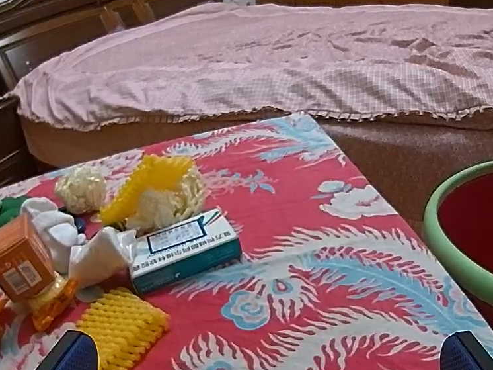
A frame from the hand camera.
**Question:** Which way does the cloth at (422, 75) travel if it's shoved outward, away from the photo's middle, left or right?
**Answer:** right

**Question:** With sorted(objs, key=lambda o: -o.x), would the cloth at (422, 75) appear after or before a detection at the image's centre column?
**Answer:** before

